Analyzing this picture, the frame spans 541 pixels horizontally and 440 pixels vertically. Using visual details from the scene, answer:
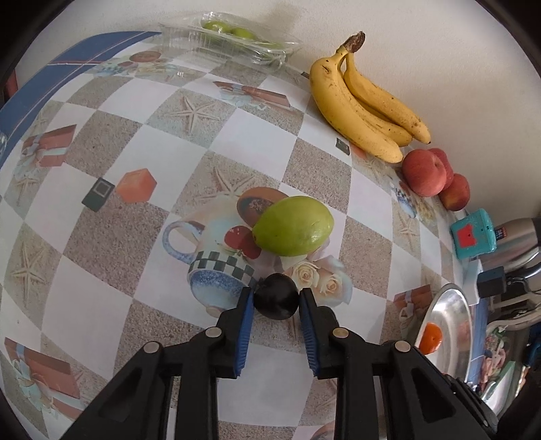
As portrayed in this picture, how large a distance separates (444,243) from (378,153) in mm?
200

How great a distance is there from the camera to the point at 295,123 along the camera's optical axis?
19.9 centimetres

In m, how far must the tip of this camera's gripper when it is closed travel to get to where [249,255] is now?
0.030

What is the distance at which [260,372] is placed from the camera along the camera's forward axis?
0.384 ft

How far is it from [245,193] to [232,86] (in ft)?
0.483

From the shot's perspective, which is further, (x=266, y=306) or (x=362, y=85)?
(x=362, y=85)

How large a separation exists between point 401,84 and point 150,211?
1.336ft

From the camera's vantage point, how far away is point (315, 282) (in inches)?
6.01

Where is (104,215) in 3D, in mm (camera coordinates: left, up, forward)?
(118, 16, 108)

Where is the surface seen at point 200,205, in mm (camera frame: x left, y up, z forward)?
(51, 23, 138)

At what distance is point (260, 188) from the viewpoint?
15.9 centimetres

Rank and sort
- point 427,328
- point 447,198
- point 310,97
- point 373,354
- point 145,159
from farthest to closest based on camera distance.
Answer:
point 447,198 > point 310,97 > point 427,328 > point 145,159 > point 373,354

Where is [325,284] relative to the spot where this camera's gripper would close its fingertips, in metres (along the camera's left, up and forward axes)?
(-0.040, -0.001, 0.025)

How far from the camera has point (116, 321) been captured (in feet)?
0.306

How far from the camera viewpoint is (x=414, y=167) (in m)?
0.234

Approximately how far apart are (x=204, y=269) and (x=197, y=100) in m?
0.162

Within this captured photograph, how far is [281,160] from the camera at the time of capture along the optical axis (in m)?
0.174

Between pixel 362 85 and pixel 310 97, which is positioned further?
pixel 310 97

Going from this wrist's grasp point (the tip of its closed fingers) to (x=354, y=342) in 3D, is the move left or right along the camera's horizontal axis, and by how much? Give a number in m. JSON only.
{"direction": "right", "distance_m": 0.033}

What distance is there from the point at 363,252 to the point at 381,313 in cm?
6.2

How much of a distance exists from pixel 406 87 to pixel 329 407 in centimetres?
45.4

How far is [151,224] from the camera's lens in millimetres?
121

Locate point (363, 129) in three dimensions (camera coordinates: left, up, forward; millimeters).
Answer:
(-108, 131, 208)

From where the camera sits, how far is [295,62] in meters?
0.258

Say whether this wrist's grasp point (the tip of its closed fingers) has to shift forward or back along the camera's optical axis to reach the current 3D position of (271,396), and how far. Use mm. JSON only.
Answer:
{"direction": "back", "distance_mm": 18}

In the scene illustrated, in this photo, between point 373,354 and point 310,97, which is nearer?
point 373,354

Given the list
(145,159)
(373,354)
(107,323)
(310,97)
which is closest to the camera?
(373,354)
